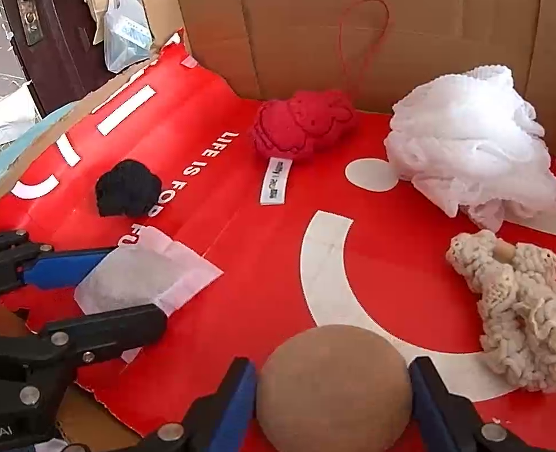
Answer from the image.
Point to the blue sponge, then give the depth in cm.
I'd need a view that shows the blue sponge, and this one doesn't.
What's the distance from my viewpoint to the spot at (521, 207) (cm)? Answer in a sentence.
The camera is 13.3 cm from the spot at (521, 207).
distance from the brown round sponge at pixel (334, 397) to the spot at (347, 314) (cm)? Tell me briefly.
Approximately 4.4 cm.
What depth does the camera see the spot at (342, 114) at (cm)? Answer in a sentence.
It's roughly 21.7 cm from the lens.
